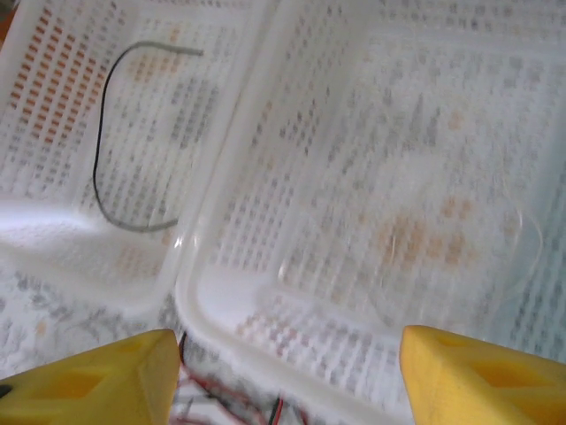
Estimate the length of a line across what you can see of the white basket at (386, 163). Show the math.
Real size ≈ 25.0 cm
Edge pixels: (233, 123), (536, 249)
Size in the image = √((536 − 233)² + (249 − 123)²) = 328 px
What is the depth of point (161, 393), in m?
0.082
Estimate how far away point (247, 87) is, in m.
0.257
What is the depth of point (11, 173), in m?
0.358
